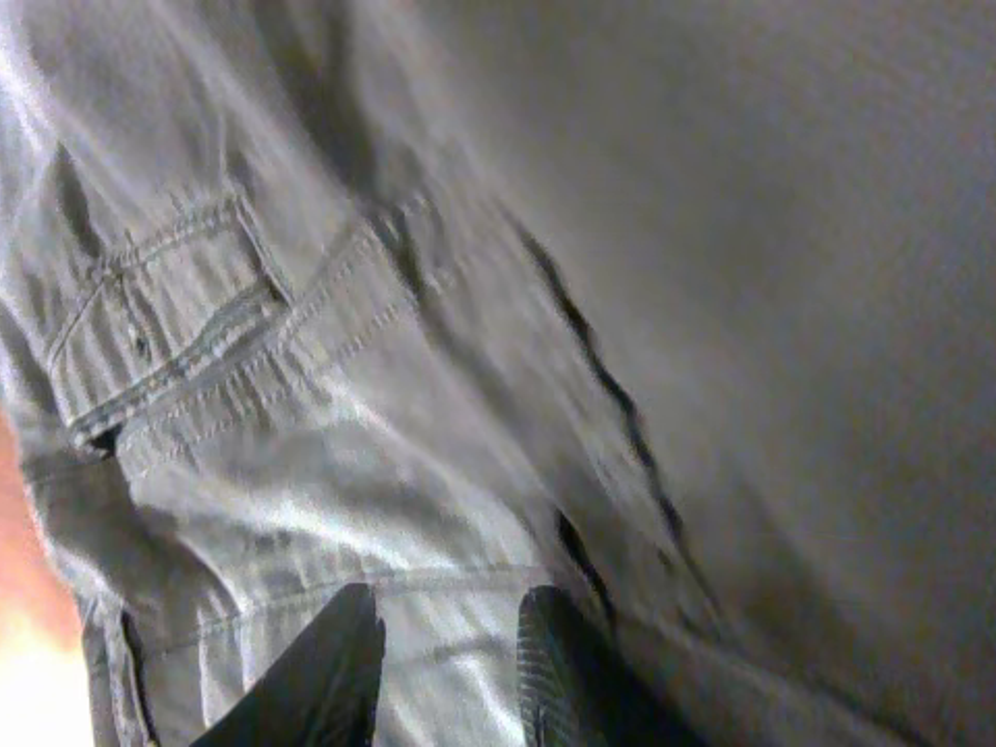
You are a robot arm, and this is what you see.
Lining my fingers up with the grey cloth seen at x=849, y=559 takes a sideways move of 5 cm right.
